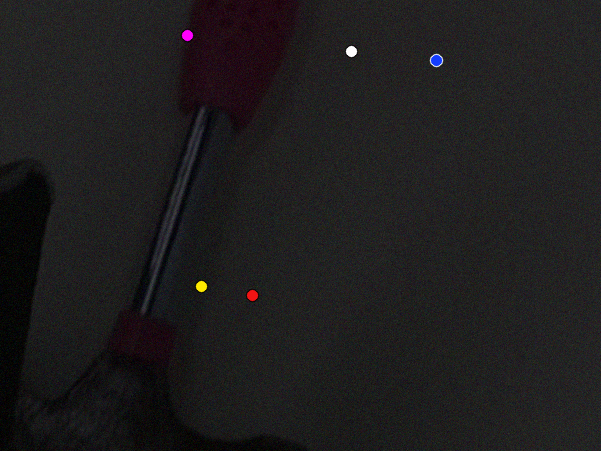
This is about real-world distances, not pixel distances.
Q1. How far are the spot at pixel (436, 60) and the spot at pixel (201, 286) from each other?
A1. About 7.2 centimetres.

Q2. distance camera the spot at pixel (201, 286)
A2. About 17.6 centimetres.

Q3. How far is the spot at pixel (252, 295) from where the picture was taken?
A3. About 17.7 centimetres.

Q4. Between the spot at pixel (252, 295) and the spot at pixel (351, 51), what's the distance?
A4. About 5.9 centimetres.

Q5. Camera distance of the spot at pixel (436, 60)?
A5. About 19.8 centimetres.

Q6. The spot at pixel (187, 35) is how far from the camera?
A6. About 18.2 centimetres.

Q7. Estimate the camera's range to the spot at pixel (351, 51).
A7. About 19.6 centimetres.

